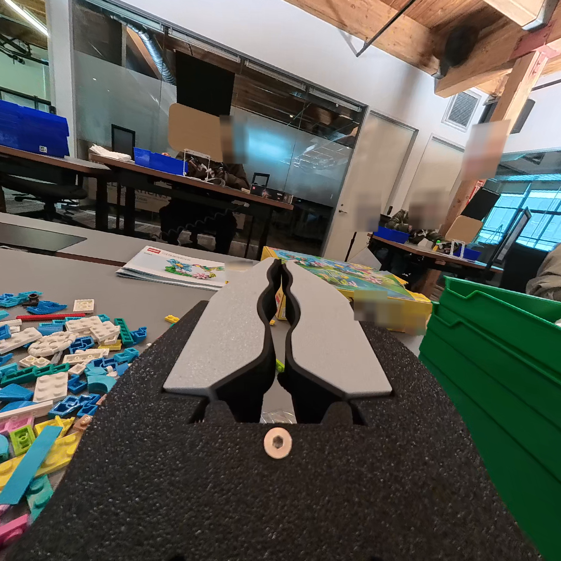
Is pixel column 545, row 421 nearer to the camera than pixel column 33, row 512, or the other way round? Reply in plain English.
In the comparison between pixel column 33, row 512 and pixel column 545, row 421, the closer to the camera is pixel column 33, row 512.
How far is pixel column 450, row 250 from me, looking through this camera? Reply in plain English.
Pixel column 450, row 250 has a depth from the camera of 2.20 meters.
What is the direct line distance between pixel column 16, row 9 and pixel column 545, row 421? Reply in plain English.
Measured in 3D, the distance from pixel column 16, row 9 to pixel column 545, row 421 is 5.16 meters.
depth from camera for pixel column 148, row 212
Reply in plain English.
Looking through the camera, pixel column 148, row 212 is about 3.54 meters away.
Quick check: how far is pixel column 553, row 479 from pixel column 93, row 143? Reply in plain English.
Going straight from pixel column 553, row 479 to pixel column 93, row 143 covers 4.40 meters.
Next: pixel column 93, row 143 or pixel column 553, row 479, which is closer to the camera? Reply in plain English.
Between pixel column 93, row 143 and pixel column 553, row 479, the one closer to the camera is pixel column 553, row 479.
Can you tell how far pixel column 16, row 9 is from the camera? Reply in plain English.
Along the camera's viewing axis, pixel column 16, row 9 is 2.69 meters out.
